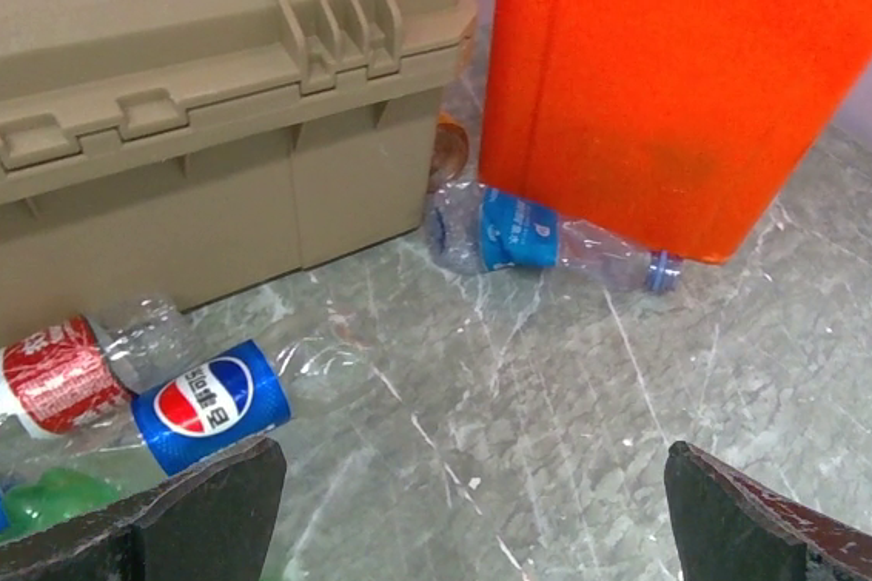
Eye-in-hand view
> Which way should the orange bin at (661, 100) slide to reach the farther side edge of the photo, left or right?
A: left
B: right
A
> If arms enter from the left and right edges of the photo and the nearer arm always does the grasp, should the left arm take the orange bin at (661, 100)?
A: yes
B: no
B
